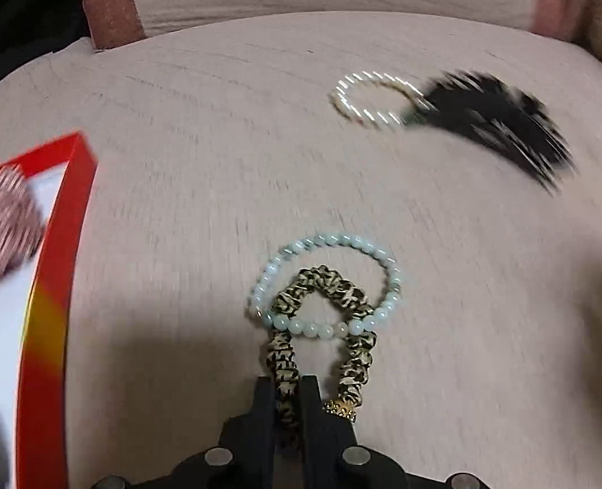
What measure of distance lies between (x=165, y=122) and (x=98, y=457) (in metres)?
0.21

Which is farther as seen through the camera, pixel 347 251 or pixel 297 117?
pixel 297 117

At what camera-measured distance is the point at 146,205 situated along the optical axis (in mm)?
180

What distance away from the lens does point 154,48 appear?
34.8 cm

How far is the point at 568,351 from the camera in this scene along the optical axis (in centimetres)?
12.2

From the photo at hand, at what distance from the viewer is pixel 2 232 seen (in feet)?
0.44

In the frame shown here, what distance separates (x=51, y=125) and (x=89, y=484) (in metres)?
0.31

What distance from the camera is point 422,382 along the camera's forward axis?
0.12m

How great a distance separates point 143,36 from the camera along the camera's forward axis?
41.2 cm

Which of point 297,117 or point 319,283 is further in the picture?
point 297,117

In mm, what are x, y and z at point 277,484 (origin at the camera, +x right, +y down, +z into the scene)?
(-7, 80, 97)

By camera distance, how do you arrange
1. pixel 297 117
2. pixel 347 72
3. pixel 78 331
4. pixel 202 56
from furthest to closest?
pixel 202 56
pixel 347 72
pixel 297 117
pixel 78 331

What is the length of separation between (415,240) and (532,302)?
65 mm

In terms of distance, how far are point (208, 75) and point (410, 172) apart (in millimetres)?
192

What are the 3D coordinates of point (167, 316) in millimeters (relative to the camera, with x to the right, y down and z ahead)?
(-57, 29, 139)

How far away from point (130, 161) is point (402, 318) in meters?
0.19

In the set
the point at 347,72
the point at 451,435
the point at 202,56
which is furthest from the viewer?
the point at 202,56

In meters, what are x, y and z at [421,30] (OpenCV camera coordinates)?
(0.142, -0.259, 0.344)

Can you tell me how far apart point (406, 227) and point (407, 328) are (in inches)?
2.12

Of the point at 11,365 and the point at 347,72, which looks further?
the point at 347,72

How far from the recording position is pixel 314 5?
1.371 feet

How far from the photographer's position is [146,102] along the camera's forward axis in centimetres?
25.4

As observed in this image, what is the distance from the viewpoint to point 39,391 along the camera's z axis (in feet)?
0.32
